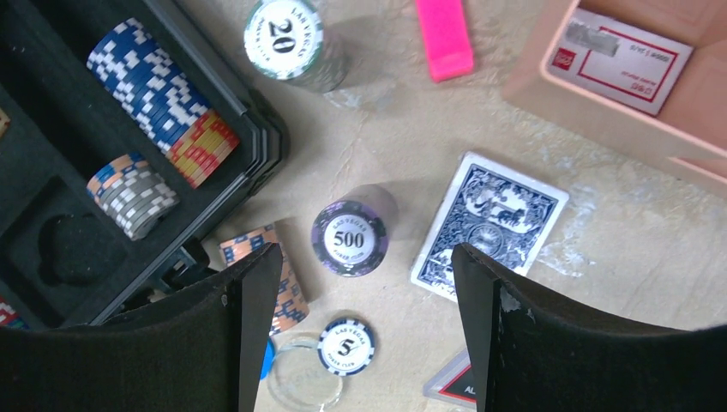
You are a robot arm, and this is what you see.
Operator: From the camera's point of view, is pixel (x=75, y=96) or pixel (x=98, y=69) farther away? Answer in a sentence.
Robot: Between pixel (x=98, y=69) and pixel (x=75, y=96), the object deeper in the scene is pixel (x=75, y=96).
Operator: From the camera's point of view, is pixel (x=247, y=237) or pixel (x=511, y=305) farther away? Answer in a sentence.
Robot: Between pixel (x=511, y=305) and pixel (x=247, y=237), the object deeper in the scene is pixel (x=247, y=237).
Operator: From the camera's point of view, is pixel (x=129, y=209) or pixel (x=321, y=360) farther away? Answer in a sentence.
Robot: Between pixel (x=321, y=360) and pixel (x=129, y=209), the object deeper in the scene is pixel (x=321, y=360).
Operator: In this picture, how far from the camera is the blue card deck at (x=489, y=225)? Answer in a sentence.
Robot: The camera depth at the blue card deck at (x=489, y=225) is 22.5 cm.
